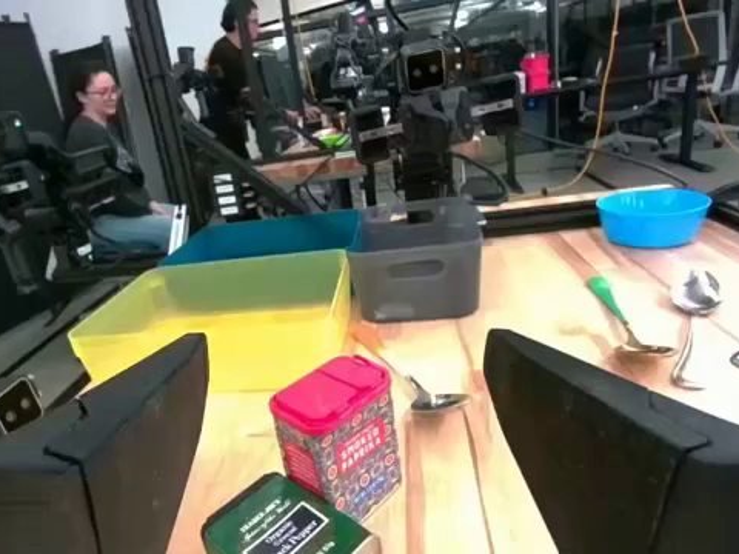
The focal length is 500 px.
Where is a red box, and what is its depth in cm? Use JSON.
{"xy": [331, 408], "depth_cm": 27.2}
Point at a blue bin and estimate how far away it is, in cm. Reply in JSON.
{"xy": [648, 217], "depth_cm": 58.2}
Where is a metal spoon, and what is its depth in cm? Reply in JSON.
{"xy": [636, 347], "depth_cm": 40.0}
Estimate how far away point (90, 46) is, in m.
3.660
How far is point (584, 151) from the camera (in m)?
4.130
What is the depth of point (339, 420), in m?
0.268
